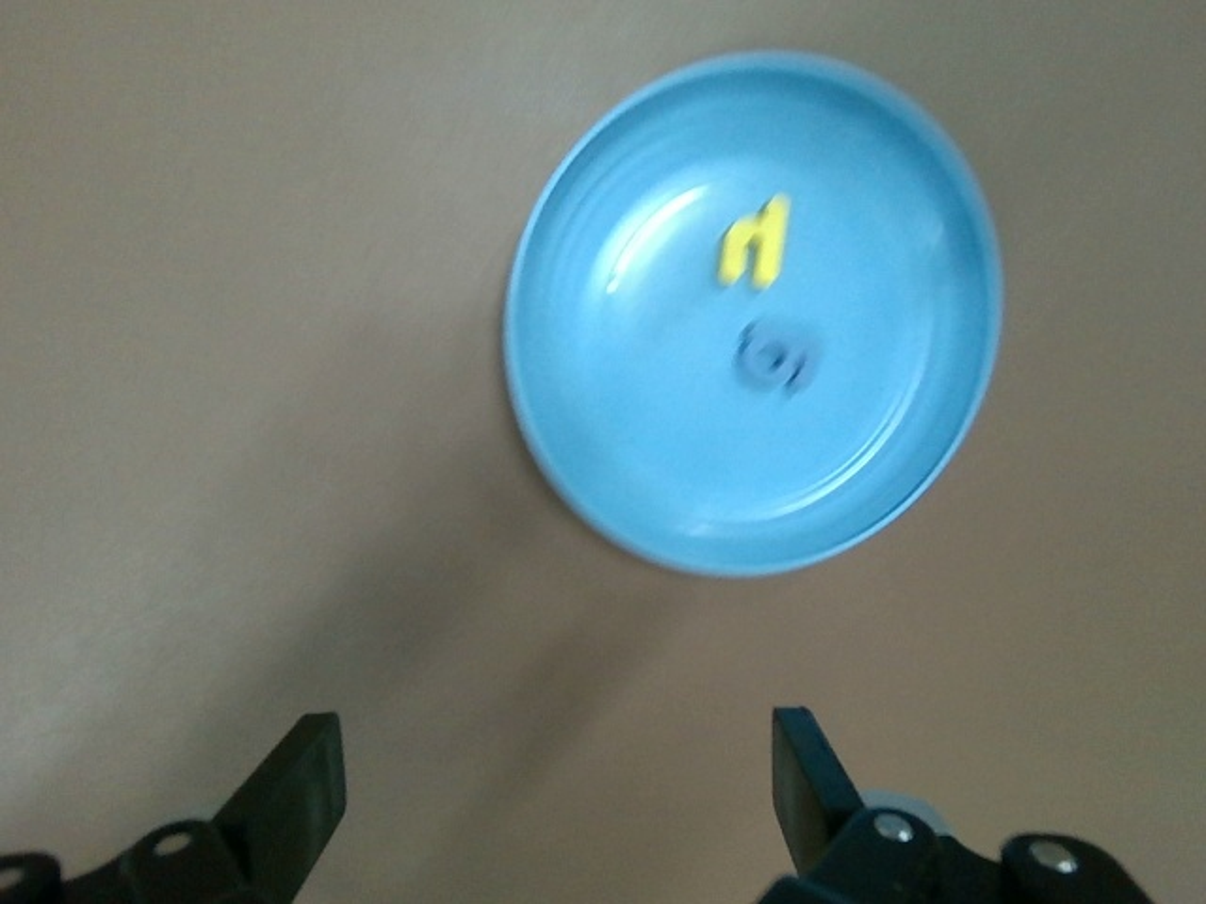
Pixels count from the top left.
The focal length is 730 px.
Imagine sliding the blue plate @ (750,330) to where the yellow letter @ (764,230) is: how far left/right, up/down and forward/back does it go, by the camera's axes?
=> 0.1 inches right; 1.5 inches up; 0.5 inches back.
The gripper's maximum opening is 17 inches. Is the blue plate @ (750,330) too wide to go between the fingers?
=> No.
